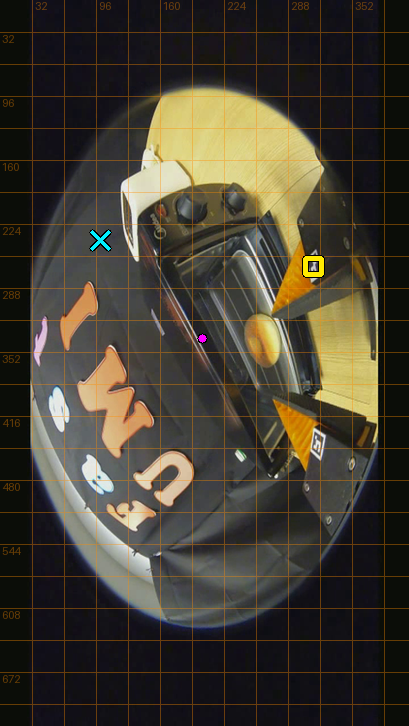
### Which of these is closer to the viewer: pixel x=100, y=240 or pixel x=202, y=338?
pixel x=202, y=338

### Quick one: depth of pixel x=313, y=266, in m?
0.066 metres

